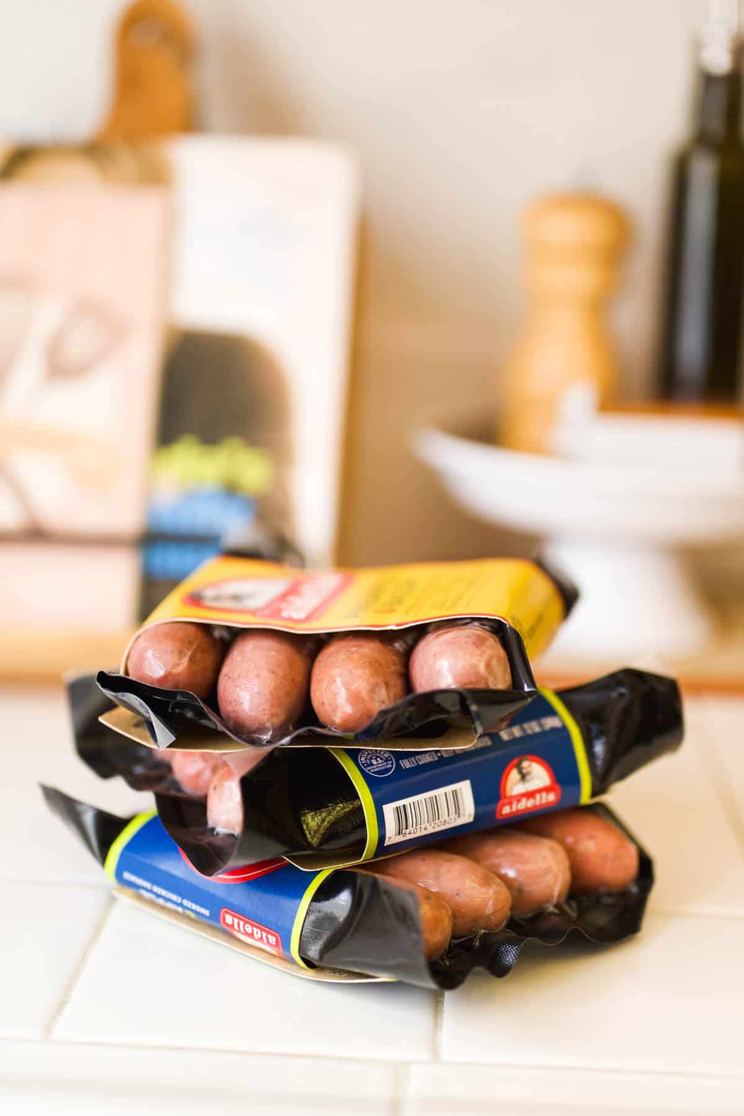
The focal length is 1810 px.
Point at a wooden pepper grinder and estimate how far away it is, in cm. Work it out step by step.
Pixel: (563, 315)
Opposite edges: (532, 451), (590, 194)
Size in pixels = √((590 - 532)² + (451 - 194)²) = 263 px
Physical size ≈ 13.7 cm
Distance = focal length · physical size / size in pixels = 1810 · 13.7 / 263 = 94.3 cm
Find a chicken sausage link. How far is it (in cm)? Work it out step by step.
Pixel: (454, 887)
Opposite edges: (392, 856), (508, 916)
Size in pixels = √((508 - 392)² + (916 - 856)²) = 131 px
Physical size ≈ 4.0 cm
Distance = focal length · physical size / size in pixels = 1810 · 4.0 / 131 = 55.3 cm
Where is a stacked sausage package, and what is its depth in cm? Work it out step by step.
Pixel: (371, 770)
Opposite edges: (76, 734), (670, 748)
Size in pixels = √((670 - 76)² + (748 - 734)²) = 594 px
Physical size ≈ 18.5 cm
Distance = focal length · physical size / size in pixels = 1810 · 18.5 / 594 = 56.4 cm
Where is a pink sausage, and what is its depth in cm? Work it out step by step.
Pixel: (265, 682)
Opposite edges: (243, 734), (285, 632)
Size in pixels = √((285 - 243)² + (734 - 632)²) = 110 px
Physical size ≈ 3.4 cm
Distance = focal length · physical size / size in pixels = 1810 · 3.4 / 110 = 55.9 cm
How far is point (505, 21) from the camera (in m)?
0.975
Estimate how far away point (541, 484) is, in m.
0.849
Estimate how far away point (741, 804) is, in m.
0.711
